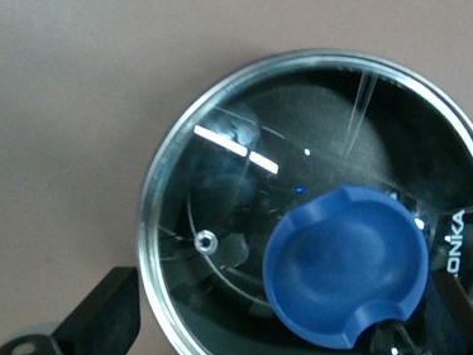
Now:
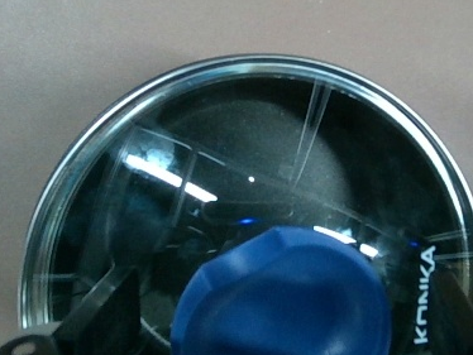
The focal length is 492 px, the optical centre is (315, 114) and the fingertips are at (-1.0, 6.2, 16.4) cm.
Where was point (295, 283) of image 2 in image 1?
[357, 228]
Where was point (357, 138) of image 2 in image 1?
[399, 120]
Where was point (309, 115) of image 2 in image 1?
[357, 99]
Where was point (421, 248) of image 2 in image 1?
[453, 214]
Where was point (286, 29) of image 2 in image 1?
[340, 24]
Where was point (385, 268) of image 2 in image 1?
[422, 224]
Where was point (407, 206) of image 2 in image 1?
[442, 178]
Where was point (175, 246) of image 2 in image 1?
[248, 203]
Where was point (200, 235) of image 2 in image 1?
[268, 196]
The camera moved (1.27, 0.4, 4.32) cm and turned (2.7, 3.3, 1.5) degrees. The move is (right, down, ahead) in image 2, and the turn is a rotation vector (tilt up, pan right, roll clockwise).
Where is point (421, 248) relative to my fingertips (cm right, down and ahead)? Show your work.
Match in image 1: (453, 214)
Lens distortion: small
Corrected for the turn = (453, 214) rotated by (-2.7, -3.3, -1.5) degrees = (427, 233)
Shift in y = 233 − 248 = -15 px
Pixels from centre = 233 − 114 = 119 px
Depth = (focal length × move down − pixels from centre × move ahead) ÷ shift = (492 × 0.4 − 119 × 4.32) ÷ (-15) = (196.8 − 514.08) ÷ (-15) = -317.28 ÷ (-15) = 21.2 cm
Right of the camera = (x − centre x) × depth ÷ focal length = (421 − 315) × 21.2 ÷ 492 = 4.6 cm
Down from the camera = (y − centre y) × depth ÷ focal length = (248 − 114) × 21.2 ÷ 492 = 5.8 cm
From the fingertips = (right, down, depth) − fingertips = (4.6, 5.8, 21.2) − (-1.0, 6.2, 16.4) = (5.6, -0.4, 4.8) cm
Would closing now pinch that exact spot? no
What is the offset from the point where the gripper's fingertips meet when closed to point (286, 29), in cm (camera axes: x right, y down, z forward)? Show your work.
Match in image 1: (340, 24)
Lens distortion: small
Corrected for the turn = (340, 24) rotated by (-2.7, -3.3, -1.5) degrees = (310, 48)
Shift in x = 310 − 286 = 24 px
Pixels from centre = 310 − 315 = -5 px
Depth = (focal length × move right − pixels from centre × move ahead) ÷ shift = (492 × 1.27 − (-5) × 4.32) ÷ 24 = (624.84 − (-21.6)) ÷ 24 = 646.44 ÷ 24 = 26.9 cm
Right of the camera = (x − centre x) × depth ÷ focal length = (286 − 315) × 26.9 ÷ 492 = -1.6 cm
Down from the camera = (y − centre y) × depth ÷ focal length = (29 − 114) × 26.9 ÷ 492 = -4.6 cm
From the fingertips = (right, down, depth) − fingertips = (-1.6, -4.6, 26.9) − (-1.0, 6.2, 16.4) = (-0.6, -10.8, 10.5) cm
Would closing now pinch that exact spot? no
